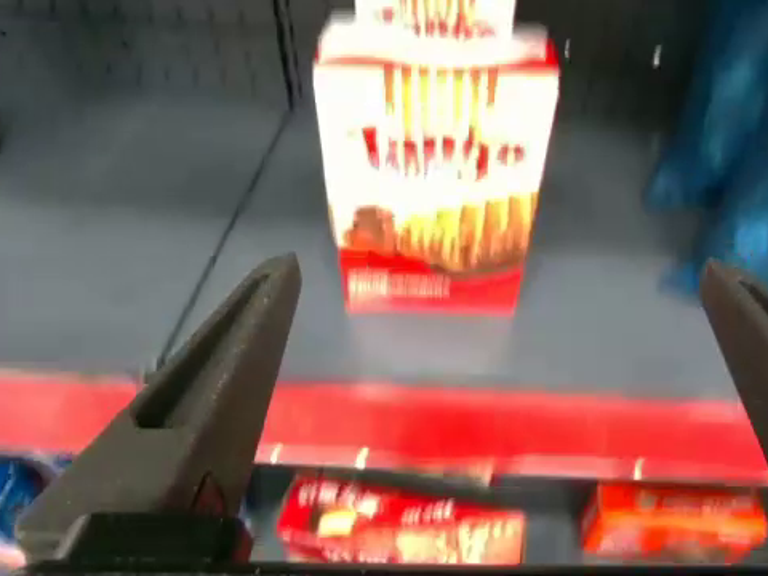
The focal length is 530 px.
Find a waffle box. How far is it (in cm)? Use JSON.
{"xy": [434, 104], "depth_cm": 20.2}
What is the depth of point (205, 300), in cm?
28.6
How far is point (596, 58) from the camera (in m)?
0.419
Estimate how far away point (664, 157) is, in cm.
37.6
